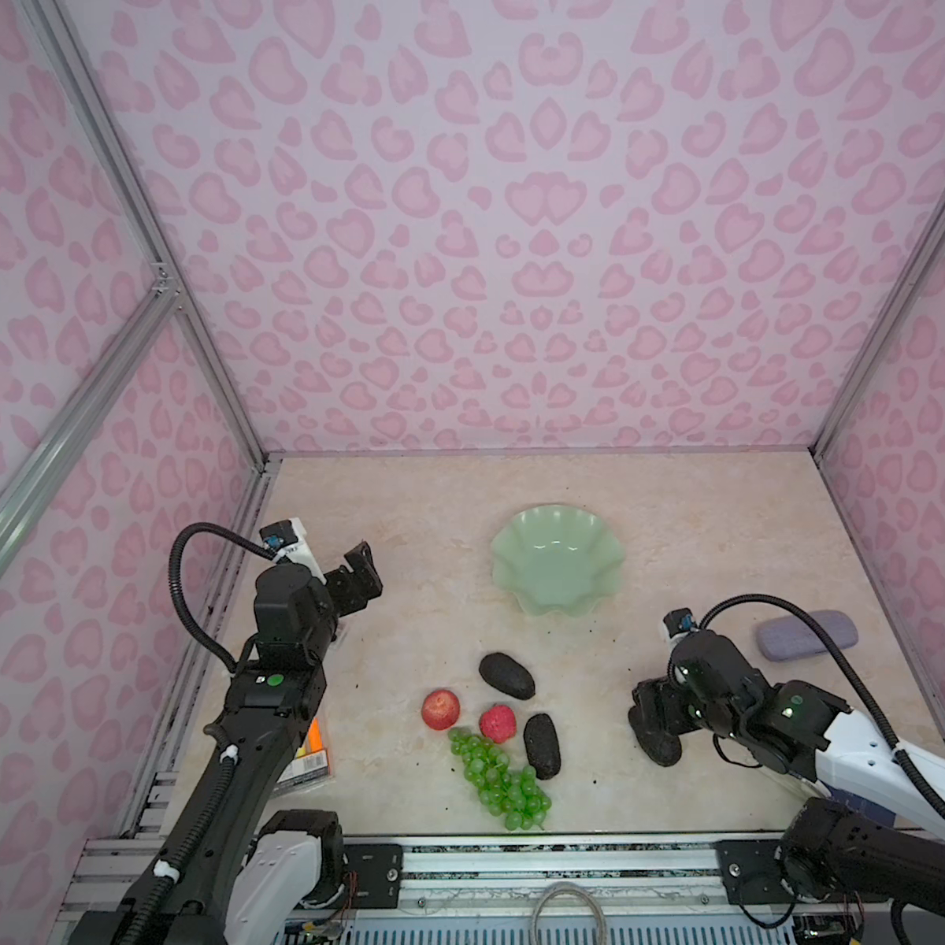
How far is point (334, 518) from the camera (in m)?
1.14
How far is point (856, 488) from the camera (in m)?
1.16
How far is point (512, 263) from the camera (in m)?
0.97
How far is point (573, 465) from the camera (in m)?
1.22
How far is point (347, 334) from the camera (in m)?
1.06
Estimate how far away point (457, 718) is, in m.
0.87
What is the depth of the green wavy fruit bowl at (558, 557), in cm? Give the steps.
Actual size ≈ 22.9 cm
Opposite edges: (491, 557), (624, 557)
Apparent size = 624 − 491 = 133 px
Focal length ≈ 590 px
Distance = focal length × actual size ÷ apparent size = 590 × 22.9 ÷ 133 = 101.6 cm
